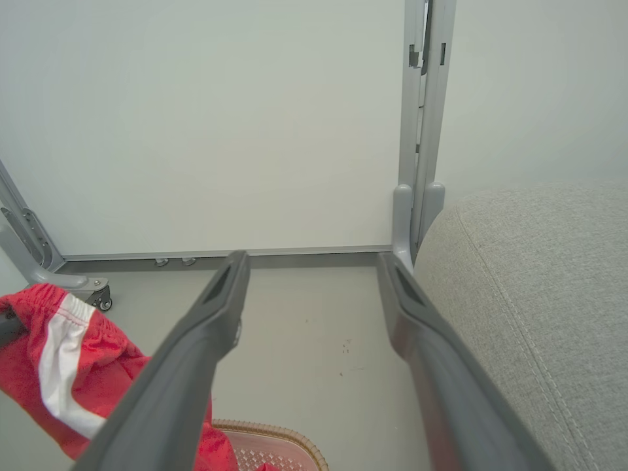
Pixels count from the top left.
Distance of pixel (553, 299) from the lens (millimetres)?

The z-distance from the camera to pixel (553, 299) is 264mm.

Along the viewing direction, how far away is pixel (95, 263) (millimetres)?

Pixel (95, 263) sits 997mm from the camera.

how far is pixel (472, 264) from pixel (522, 371) in real life
I need it in millimetres.

The straight-line distance between pixel (522, 371) and pixel (472, 264) is 126mm.

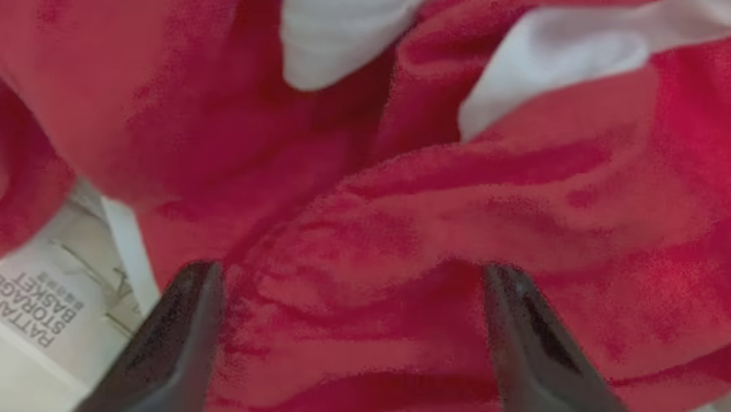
Distance of pixel (590, 282) from the lens (millimetres)?

The z-distance from the camera to pixel (590, 282) is 120mm.

Along the viewing direction, how far away is pixel (680, 334) (millimetres)?

Pixel (680, 334) sits 118mm from the camera.

how far is pixel (635, 279) from pixel (590, 282) in real life
I need it in millimetres.

The straight-line distance between pixel (590, 282) and pixel (635, 279) is 8mm.

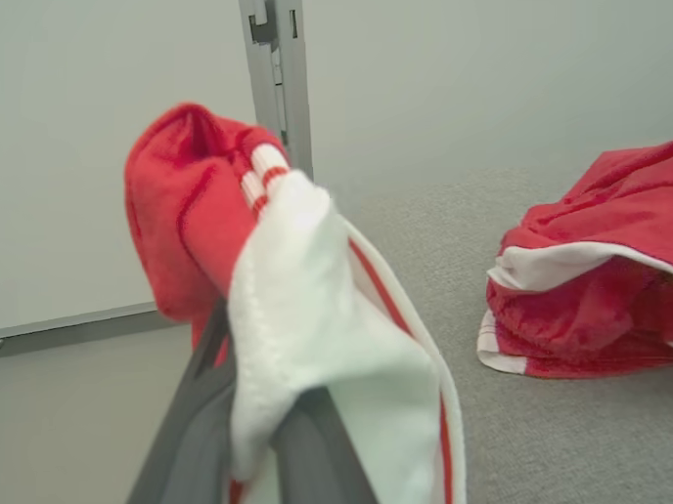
Distance of pixel (301, 386) from the lens (millimetres)?

The z-distance from the camera to pixel (301, 386) is 75mm.

Along the viewing direction, how far away is pixel (219, 468) (millimetres)?

Pixel (219, 468) sits 64mm from the camera.

how far is pixel (219, 468) from pixel (311, 51) in real life
I need it in millimetres.

The straight-line distance between pixel (311, 51) and pixel (219, 468) is 699mm.

